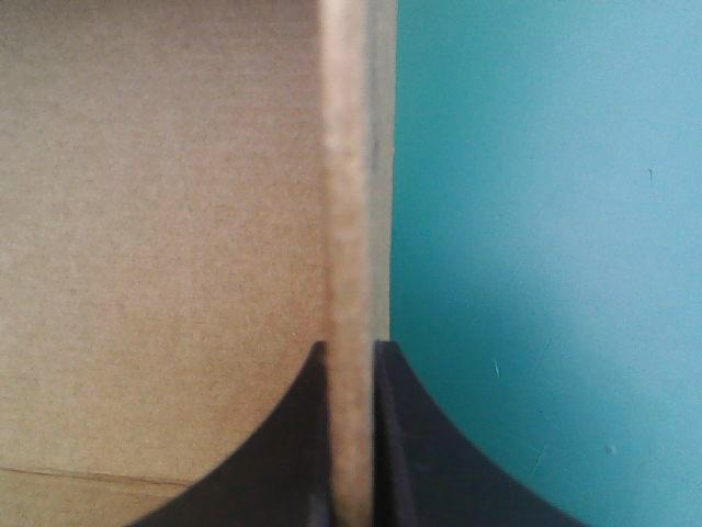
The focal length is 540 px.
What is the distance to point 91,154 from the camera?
171mm

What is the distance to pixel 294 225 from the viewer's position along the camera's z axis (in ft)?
0.540

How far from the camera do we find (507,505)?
6.4cm

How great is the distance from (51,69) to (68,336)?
87 millimetres

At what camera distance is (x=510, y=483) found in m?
0.070

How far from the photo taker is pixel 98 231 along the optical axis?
0.176 meters

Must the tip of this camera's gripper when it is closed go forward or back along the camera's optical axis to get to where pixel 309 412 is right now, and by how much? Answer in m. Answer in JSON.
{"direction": "back", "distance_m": 0.035}

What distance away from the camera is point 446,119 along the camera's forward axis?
15.79 inches

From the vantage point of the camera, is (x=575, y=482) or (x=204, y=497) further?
(x=575, y=482)

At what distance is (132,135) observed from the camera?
6.59 inches

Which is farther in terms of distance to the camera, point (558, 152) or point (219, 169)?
point (558, 152)

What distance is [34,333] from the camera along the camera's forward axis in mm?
187

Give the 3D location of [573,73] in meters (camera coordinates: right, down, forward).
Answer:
(0.152, -0.112, 0.372)

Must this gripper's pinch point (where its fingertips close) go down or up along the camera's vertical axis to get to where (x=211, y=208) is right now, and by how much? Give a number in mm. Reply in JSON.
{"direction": "up", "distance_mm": 41}

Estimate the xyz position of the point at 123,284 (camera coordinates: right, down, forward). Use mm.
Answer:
(-74, 15, 178)

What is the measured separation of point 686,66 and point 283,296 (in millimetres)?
318

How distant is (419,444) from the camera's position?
0.079 metres

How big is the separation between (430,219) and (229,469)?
1.075 feet

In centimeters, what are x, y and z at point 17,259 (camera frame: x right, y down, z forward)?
(-11.1, 0.7, 18.3)

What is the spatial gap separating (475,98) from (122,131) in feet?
0.945

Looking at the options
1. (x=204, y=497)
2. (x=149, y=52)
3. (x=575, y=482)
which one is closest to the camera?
(x=204, y=497)

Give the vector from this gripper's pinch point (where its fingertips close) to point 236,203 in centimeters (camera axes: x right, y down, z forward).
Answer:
(-3.6, -4.3, 4.4)

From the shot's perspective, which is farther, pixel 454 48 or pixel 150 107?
pixel 454 48

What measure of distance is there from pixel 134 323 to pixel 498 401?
0.798 ft

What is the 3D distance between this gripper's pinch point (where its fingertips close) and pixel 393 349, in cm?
1.4

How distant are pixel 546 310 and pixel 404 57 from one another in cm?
22.0

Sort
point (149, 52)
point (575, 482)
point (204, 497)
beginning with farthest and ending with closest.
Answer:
point (575, 482)
point (149, 52)
point (204, 497)
